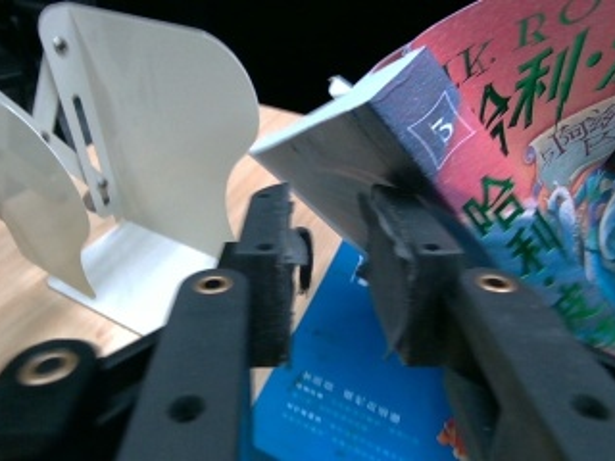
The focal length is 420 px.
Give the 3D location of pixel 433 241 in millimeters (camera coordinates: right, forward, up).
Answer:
(25, 83, -2)

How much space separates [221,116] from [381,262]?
0.595 feet

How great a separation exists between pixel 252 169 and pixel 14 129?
0.258m

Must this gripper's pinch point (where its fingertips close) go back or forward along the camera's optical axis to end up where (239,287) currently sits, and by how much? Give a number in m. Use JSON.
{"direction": "back", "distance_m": 0.037}

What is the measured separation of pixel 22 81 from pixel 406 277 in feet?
5.123

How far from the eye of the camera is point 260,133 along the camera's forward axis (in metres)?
0.495

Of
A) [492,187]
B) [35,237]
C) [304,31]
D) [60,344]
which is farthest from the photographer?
[304,31]

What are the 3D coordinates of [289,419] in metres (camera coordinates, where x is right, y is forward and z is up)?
(-0.009, 0.209, -0.095)

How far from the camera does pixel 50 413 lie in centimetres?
5.2

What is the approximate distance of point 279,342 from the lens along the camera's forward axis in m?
0.088

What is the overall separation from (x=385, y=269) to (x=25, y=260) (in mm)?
324

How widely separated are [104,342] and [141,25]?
7.71 inches

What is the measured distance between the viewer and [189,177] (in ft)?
0.956

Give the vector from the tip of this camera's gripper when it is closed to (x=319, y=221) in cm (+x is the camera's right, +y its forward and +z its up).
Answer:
(0.3, 26.8, 1.0)

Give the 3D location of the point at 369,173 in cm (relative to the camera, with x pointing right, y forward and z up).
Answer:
(1.8, 11.9, 1.6)

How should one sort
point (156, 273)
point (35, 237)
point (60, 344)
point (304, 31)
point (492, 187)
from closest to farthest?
point (60, 344) → point (492, 187) → point (35, 237) → point (156, 273) → point (304, 31)

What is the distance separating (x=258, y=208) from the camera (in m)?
0.104

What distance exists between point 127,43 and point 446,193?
0.723ft

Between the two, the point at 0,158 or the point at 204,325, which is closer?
the point at 204,325

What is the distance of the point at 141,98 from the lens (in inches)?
10.55

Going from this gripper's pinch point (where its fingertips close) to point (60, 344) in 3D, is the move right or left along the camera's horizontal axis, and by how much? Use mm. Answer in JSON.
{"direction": "left", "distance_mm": 47}

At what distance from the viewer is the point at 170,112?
0.263m

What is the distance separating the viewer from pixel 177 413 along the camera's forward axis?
5.1 centimetres

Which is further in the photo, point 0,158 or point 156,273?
point 156,273

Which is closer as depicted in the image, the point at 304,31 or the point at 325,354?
the point at 325,354

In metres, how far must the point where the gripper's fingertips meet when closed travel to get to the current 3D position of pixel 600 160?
0.135

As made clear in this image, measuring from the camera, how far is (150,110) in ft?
0.886
